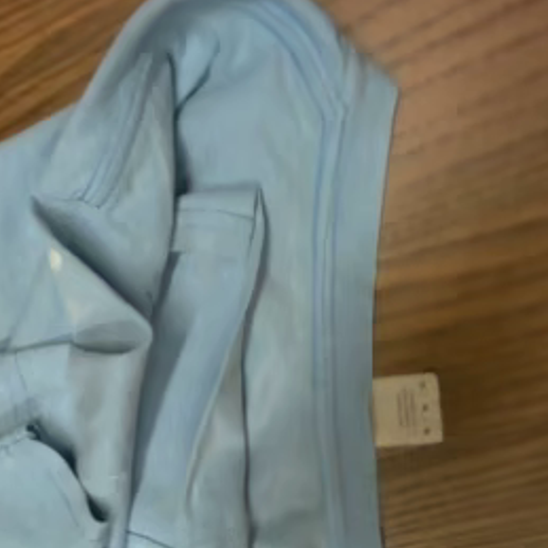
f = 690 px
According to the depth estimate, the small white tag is 25.4 centimeters from the camera.
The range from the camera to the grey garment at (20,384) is 28.0 centimeters.
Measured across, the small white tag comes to 2.3 centimeters.
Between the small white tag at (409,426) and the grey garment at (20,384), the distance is 15.3 centimeters.
